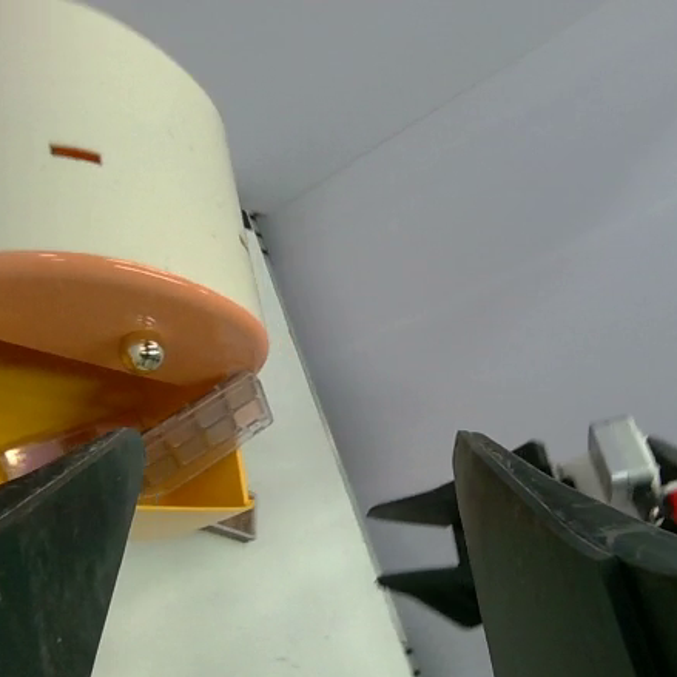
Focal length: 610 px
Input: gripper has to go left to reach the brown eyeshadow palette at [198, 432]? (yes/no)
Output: Yes
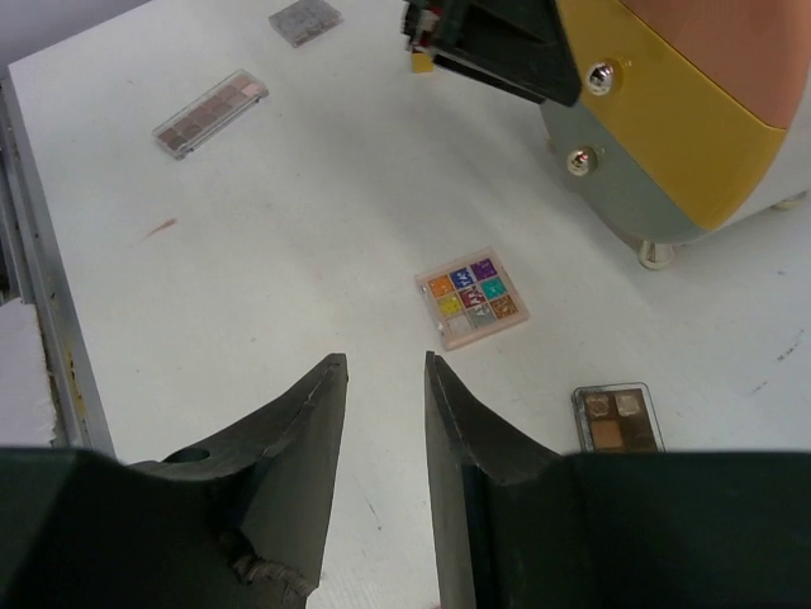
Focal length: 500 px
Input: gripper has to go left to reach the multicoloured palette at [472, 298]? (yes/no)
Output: No
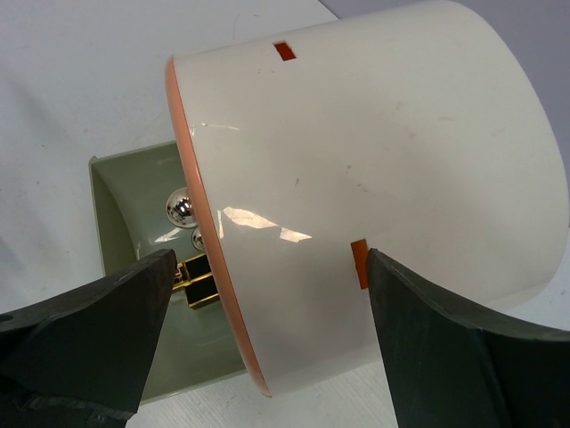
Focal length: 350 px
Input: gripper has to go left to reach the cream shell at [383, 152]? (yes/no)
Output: No
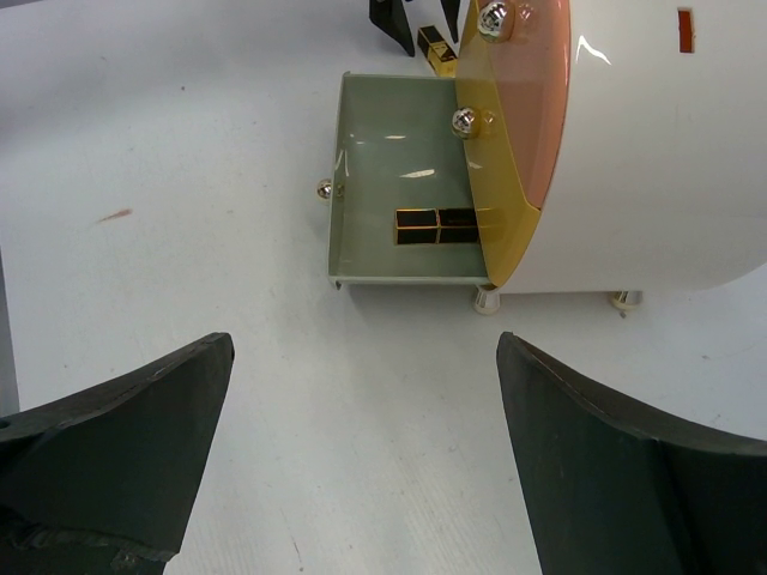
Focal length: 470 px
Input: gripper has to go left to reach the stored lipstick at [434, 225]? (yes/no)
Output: No
